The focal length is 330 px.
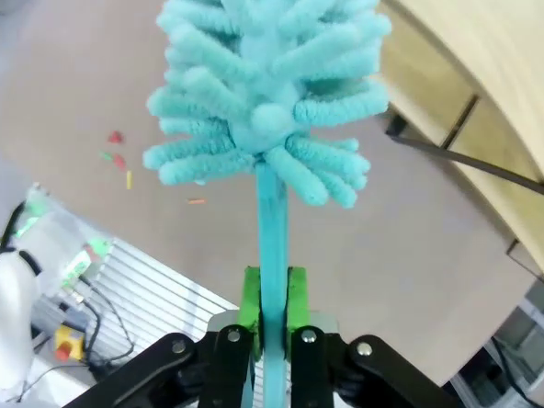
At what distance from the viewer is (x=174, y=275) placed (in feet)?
2.34

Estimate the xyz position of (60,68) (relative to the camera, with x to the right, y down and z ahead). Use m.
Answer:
(-0.344, -0.223, 0.431)

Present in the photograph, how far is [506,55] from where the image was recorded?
5.89 inches

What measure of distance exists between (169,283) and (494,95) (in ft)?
2.34

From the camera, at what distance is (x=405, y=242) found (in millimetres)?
567

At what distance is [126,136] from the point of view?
1.565 ft

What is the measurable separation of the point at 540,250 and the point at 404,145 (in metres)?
0.29

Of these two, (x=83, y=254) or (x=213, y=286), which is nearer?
(x=213, y=286)

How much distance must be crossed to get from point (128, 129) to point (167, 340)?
452mm

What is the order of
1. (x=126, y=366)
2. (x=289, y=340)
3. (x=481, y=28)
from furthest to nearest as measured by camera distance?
(x=481, y=28) > (x=289, y=340) > (x=126, y=366)

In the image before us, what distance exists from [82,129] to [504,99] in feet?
1.79

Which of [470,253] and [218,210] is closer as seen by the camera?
[218,210]

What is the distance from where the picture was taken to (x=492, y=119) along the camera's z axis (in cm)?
34.5

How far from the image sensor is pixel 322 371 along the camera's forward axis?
8.5cm

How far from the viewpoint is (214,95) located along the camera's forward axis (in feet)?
0.31

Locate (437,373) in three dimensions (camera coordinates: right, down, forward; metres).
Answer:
(0.426, 0.429, 0.694)

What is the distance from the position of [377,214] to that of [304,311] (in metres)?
0.46

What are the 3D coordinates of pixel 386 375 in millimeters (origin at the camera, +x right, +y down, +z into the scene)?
(33, 50, 83)

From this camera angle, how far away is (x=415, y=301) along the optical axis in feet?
2.00

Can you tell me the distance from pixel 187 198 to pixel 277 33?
1.460 ft

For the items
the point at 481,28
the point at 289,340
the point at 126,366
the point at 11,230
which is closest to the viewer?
the point at 126,366

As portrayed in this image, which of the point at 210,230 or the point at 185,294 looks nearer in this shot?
the point at 210,230

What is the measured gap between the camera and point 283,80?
3.87 inches
